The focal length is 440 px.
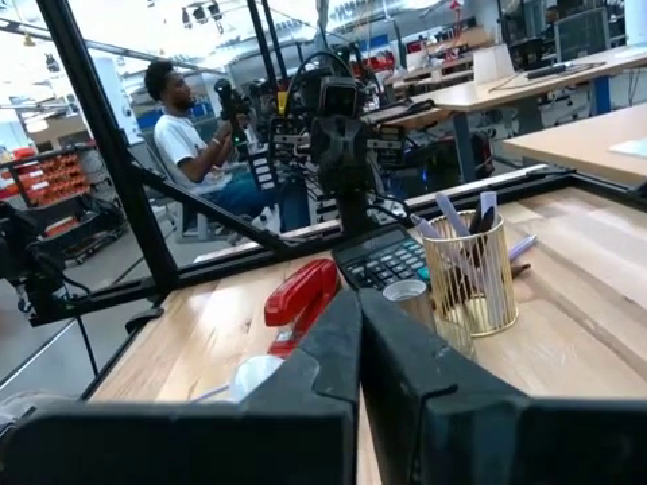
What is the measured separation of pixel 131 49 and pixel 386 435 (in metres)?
5.021

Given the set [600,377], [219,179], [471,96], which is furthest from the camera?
[219,179]

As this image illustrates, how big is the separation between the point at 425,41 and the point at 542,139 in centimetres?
345.0

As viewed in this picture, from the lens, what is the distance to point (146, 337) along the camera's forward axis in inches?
24.52

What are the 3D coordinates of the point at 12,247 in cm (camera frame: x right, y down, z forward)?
(-54.5, 0.8, 75.8)

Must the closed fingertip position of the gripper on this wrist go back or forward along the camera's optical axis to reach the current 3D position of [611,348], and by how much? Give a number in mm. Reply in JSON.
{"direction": "forward", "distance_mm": 245}

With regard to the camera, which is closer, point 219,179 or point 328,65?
point 328,65

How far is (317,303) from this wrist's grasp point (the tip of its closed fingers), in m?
0.425

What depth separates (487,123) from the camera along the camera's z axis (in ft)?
12.441

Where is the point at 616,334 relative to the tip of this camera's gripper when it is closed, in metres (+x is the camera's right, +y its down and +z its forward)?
(0.235, 0.058, 0.257)

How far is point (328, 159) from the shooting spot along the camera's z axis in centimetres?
56.3

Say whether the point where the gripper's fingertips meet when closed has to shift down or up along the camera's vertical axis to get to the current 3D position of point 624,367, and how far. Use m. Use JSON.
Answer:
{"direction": "down", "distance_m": 0.075}

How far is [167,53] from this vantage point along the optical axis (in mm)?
4404

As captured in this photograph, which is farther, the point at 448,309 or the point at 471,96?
the point at 471,96

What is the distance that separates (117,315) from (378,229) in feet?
1.614

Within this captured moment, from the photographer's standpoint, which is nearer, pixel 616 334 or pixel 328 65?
pixel 616 334

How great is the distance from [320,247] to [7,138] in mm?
4899

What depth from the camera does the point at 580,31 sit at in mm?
3533

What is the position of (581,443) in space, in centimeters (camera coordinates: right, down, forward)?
(2.1, 1.6, 3.5)

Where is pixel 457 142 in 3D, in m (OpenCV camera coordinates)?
(0.946, -0.710, 3.113)

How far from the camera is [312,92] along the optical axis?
0.620 meters

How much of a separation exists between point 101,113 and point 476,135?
3.193 meters

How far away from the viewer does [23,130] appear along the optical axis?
4.434 meters

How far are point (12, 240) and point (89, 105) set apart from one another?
280mm

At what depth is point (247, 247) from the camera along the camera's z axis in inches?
33.70

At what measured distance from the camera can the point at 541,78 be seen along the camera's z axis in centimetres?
198.7

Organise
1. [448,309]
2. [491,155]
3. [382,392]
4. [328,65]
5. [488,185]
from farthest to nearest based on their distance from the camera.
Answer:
[491,155] → [488,185] → [328,65] → [448,309] → [382,392]
